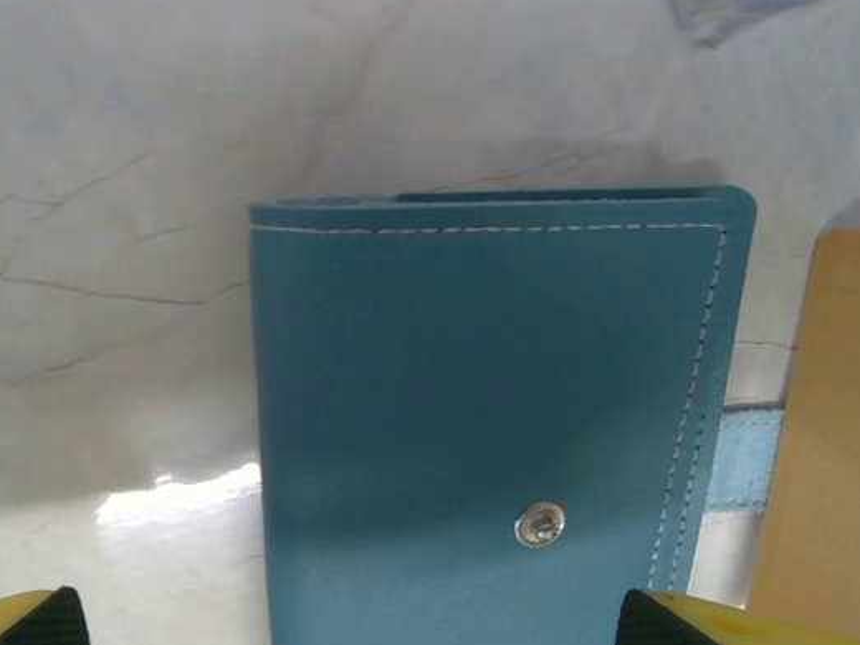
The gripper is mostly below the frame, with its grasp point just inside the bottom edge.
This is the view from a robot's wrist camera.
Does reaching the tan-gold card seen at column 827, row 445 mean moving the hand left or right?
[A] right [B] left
A
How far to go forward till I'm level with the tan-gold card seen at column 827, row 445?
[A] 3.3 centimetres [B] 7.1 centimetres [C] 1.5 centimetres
A
